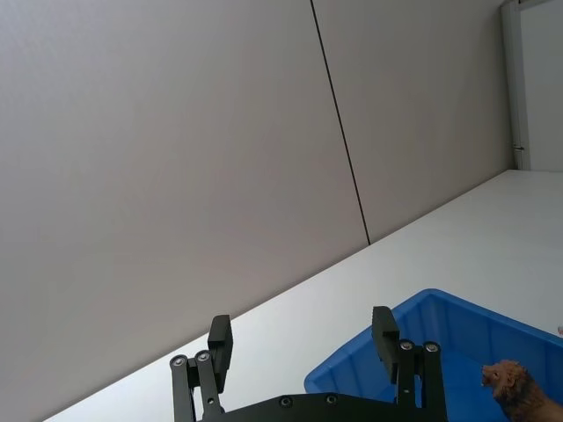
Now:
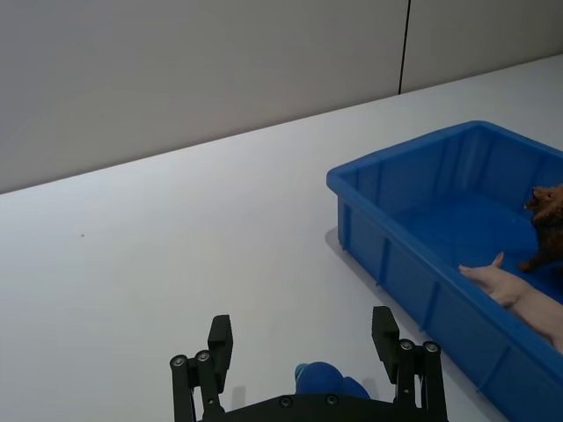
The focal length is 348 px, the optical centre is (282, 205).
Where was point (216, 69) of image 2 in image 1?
[203, 269]
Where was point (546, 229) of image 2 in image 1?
[506, 407]
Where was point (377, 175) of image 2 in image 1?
[350, 368]
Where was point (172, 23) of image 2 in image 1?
[161, 244]
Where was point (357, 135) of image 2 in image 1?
[337, 300]
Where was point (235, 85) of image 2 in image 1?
[221, 277]
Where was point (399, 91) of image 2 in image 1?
[369, 241]
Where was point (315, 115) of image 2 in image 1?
[297, 283]
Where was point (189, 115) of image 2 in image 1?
[184, 312]
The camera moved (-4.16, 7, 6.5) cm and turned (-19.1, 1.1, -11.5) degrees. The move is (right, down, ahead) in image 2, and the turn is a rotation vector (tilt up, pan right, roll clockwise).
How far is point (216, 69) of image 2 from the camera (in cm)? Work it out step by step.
In image 1: (203, 269)
Lens distortion: small
With the camera's turn undone = (203, 269) rotated by (19.1, -1.1, 11.5) degrees = (196, 135)
Parallax in y = 135 − 69 = 66 px
Pixels from centre = 135 − 205 = -70 px
Depth = (focal length × move down − pixels from centre × move ahead) / parallax = (348 × 7 − (-70) × 6.5) / 66 = (2436 − (-455)) / 66 = 2891 / 66 = 43.8 cm
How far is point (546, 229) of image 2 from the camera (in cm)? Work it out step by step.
In image 1: (506, 407)
Lens distortion: small
With the camera's turn undone = (506, 407) rotated by (19.1, -1.1, 11.5) degrees = (440, 305)
Parallax in x = 440 − 546 = -106 px
Pixels from centre = 440 − 282 = 158 px
Depth = (focal length × move right − pixels from centre × move ahead) / parallax = (348 × (-4.16) − 158 × 6.5) / (-106) = (-1447.68 − 1027) / (-106) = -2474.68 / (-106) = 23.3 cm
